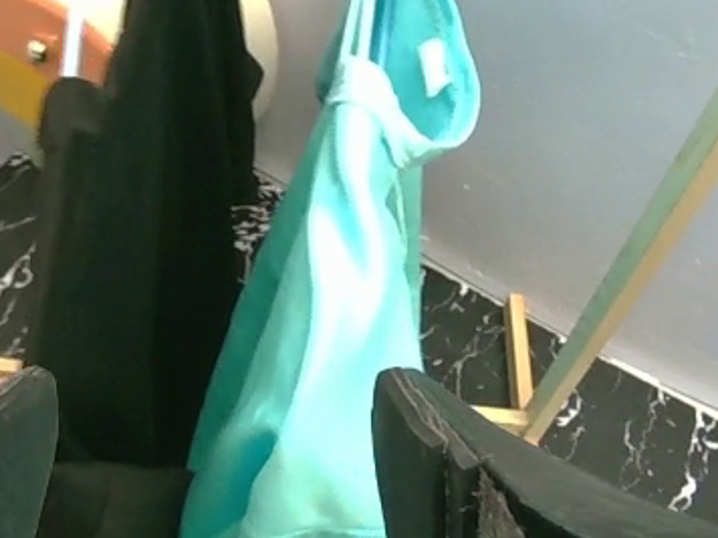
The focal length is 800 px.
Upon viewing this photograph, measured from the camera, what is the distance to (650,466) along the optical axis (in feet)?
2.234

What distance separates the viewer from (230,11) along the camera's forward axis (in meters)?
0.503

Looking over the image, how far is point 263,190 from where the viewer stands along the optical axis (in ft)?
2.713

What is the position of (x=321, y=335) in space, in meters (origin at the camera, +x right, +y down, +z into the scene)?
(-0.011, 0.018, 0.219)

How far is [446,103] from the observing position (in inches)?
13.49

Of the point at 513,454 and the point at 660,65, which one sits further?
the point at 660,65

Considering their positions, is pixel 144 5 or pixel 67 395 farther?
pixel 144 5

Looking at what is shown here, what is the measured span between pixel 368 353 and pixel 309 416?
0.025 m

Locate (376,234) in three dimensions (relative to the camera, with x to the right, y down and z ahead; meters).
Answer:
(0.004, -0.010, 0.233)

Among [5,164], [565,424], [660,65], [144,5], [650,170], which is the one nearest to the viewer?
[144,5]

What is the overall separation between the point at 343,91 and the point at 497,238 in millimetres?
514

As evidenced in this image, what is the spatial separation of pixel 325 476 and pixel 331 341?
3.8 cm

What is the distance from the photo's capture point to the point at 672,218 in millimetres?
432

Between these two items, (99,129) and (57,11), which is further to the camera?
(57,11)

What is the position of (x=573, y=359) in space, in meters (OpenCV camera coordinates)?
(0.145, 0.063, 0.564)

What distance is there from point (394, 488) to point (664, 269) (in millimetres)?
584

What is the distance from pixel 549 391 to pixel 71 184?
449 millimetres

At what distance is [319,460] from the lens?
0.219 m

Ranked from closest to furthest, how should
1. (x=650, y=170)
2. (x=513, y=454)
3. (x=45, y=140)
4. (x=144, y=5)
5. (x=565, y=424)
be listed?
(x=513, y=454), (x=45, y=140), (x=144, y=5), (x=650, y=170), (x=565, y=424)

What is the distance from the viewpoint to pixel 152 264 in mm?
327

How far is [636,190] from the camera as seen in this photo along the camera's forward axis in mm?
636

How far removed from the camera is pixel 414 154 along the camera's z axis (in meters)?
0.271

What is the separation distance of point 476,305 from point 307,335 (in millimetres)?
554
